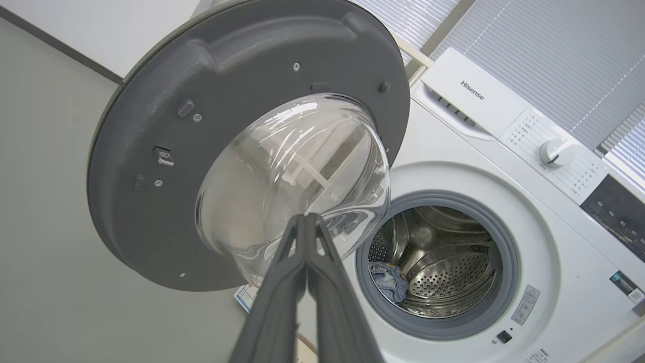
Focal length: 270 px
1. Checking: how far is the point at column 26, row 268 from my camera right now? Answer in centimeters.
44.2
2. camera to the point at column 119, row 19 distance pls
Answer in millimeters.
1108
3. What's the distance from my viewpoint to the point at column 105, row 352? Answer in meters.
0.436
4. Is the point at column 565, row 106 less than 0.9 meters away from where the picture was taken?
no
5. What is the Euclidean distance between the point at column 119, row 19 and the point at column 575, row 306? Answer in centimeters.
180.2
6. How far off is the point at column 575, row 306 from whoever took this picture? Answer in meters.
0.464
